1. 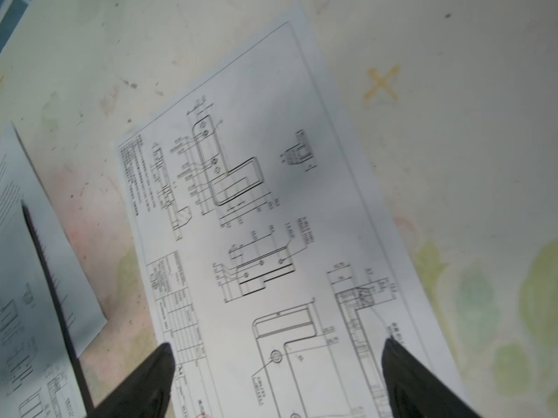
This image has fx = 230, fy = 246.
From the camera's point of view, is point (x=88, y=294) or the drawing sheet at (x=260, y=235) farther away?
Point (x=88, y=294).
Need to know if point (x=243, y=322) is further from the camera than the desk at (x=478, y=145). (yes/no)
Yes.
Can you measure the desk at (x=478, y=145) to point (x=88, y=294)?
34.2 cm.
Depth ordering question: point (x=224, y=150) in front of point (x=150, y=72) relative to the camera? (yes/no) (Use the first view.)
Yes.
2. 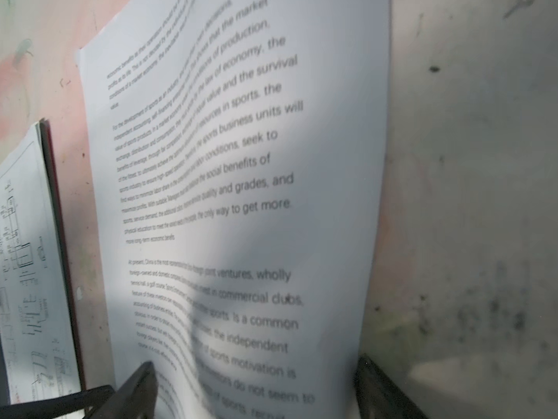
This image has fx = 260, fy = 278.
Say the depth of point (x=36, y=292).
23.3 cm.
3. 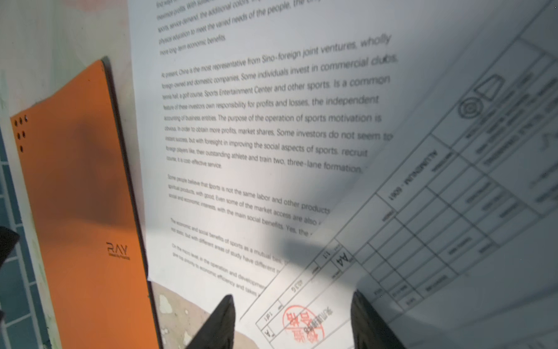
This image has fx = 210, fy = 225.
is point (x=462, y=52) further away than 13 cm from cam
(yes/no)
No.
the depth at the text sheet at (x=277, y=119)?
10.2 cm.
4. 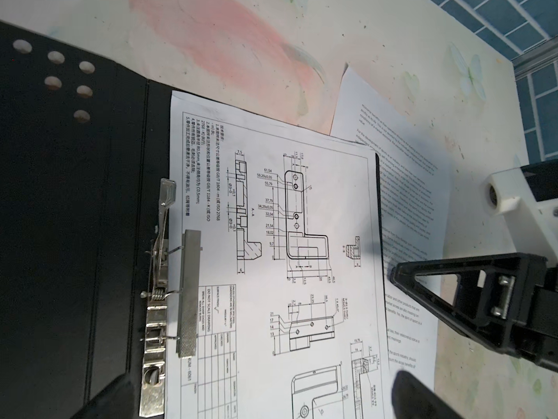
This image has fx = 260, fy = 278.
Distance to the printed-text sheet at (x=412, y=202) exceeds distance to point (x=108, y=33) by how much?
16.4 cm.
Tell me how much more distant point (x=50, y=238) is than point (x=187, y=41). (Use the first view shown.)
4.7 cm.
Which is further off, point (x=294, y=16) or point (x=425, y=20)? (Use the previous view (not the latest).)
Point (x=294, y=16).
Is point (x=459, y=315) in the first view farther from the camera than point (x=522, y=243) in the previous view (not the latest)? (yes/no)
Yes.
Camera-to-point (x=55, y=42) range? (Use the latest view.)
15.4 cm.
